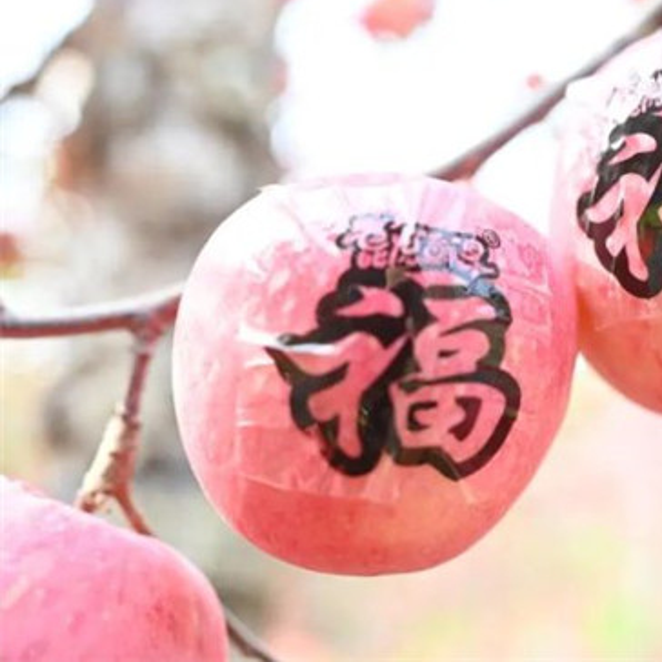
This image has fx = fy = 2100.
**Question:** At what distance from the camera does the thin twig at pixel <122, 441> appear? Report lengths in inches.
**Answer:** Maybe 18.5 inches.

